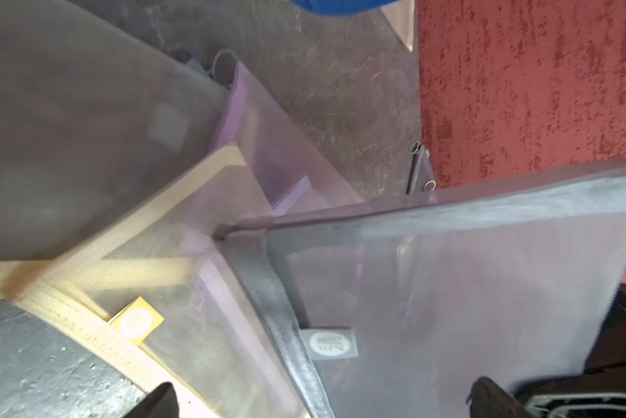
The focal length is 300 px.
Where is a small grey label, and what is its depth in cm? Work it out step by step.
Location: (329, 343)
Edge pixels: (306, 345), (355, 341)
Apparent span = √((355 - 306)² + (345 - 341)²) = 49 px
Real span ≈ 1.8 cm
Distance = focal length × real span / apparent span = 300 × 1.8 / 49 = 11.0 cm
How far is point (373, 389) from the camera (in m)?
0.13
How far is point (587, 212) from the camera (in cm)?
8.1
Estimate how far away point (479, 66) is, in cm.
57.4
